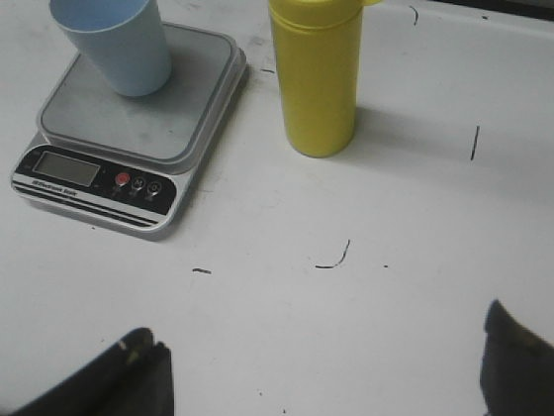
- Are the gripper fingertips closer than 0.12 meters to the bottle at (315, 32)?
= no
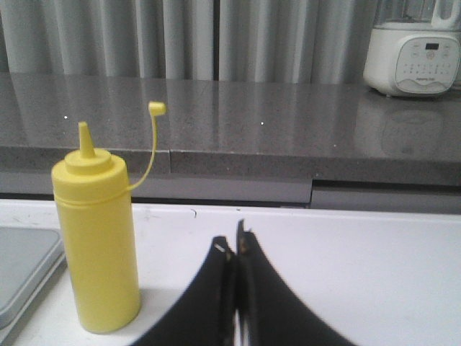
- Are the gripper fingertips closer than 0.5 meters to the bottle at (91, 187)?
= yes
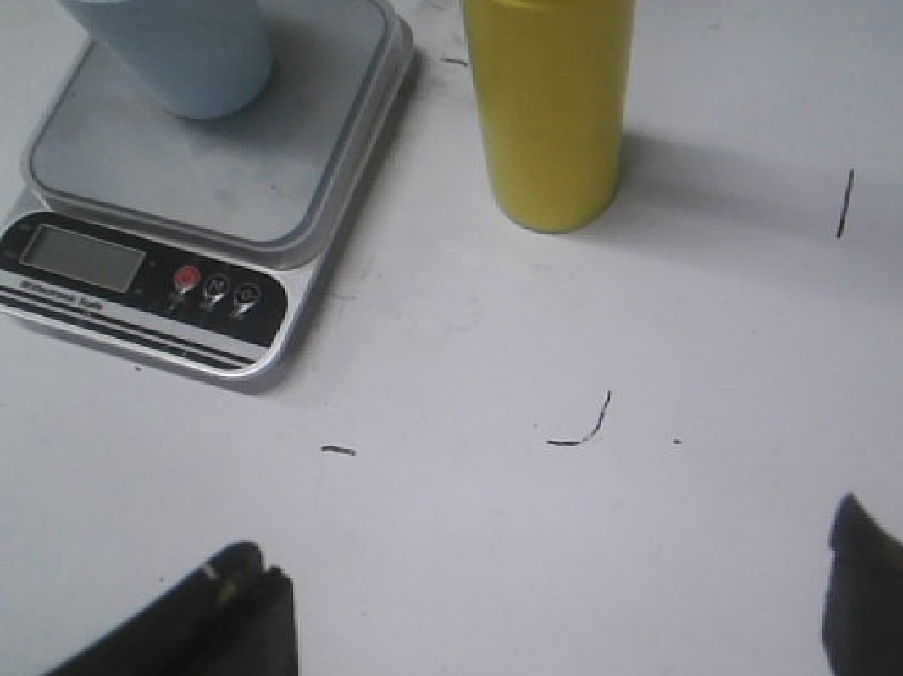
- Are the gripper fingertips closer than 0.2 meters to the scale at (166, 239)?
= no
